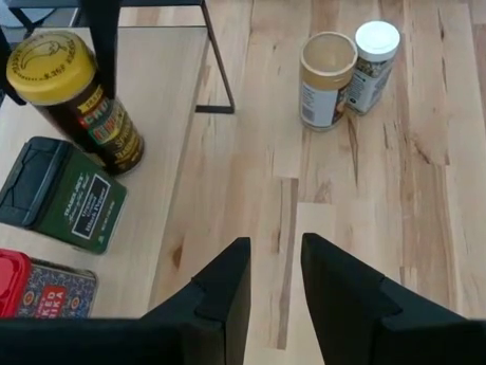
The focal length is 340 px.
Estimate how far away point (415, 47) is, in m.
0.474
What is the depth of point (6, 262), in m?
0.185
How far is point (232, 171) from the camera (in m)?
0.440
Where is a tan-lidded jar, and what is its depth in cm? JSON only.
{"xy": [329, 57], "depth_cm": 35.3}
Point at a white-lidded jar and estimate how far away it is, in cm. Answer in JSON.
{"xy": [377, 36], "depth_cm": 35.6}
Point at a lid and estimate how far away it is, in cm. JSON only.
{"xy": [51, 64], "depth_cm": 19.7}
